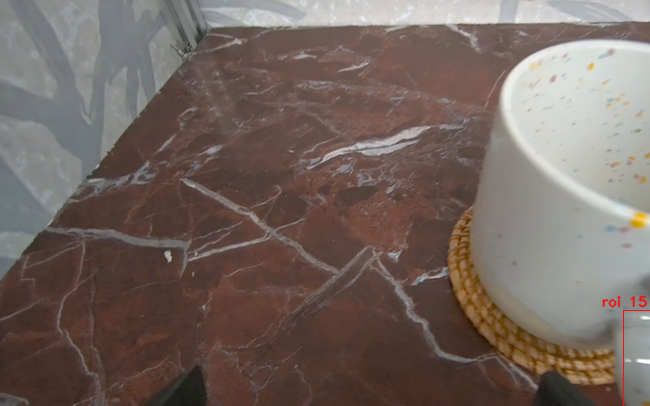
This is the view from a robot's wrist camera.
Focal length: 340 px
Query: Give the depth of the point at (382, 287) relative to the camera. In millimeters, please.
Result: The camera is 188mm from the point at (382, 287).
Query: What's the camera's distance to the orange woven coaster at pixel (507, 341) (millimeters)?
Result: I'd say 154mm.
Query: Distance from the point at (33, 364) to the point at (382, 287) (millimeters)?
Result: Roughly 182mm.
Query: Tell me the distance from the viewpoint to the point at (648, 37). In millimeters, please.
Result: It's 291mm away.
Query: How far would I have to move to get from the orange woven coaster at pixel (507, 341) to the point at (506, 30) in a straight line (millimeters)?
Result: Straight line: 308mm.
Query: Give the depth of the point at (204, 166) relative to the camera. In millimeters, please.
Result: Roughly 274mm from the viewpoint.
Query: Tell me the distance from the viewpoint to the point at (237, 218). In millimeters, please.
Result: 237mm, roughly.
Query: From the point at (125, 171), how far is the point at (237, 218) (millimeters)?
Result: roughly 110mm
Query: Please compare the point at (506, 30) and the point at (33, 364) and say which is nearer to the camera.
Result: That would be the point at (33, 364).
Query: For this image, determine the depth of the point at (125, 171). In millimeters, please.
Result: About 285mm from the camera.
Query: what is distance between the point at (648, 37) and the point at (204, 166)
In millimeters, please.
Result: They're about 420mm apart.
